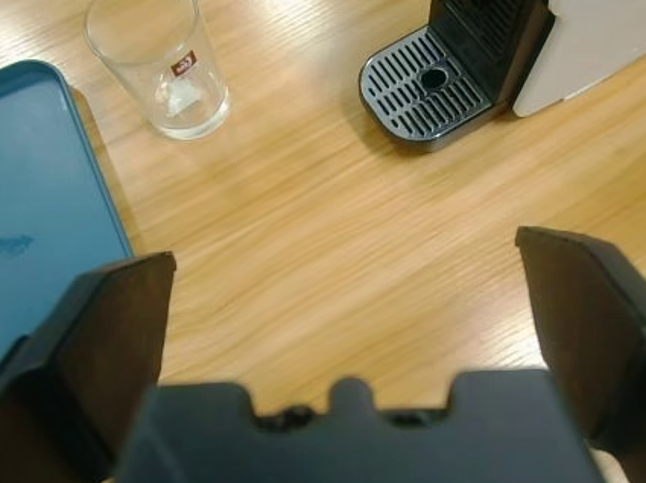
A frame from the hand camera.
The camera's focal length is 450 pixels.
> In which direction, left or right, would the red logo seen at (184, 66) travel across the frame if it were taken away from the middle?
left
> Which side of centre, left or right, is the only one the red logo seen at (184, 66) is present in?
left
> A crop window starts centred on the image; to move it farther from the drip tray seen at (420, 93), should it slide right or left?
left
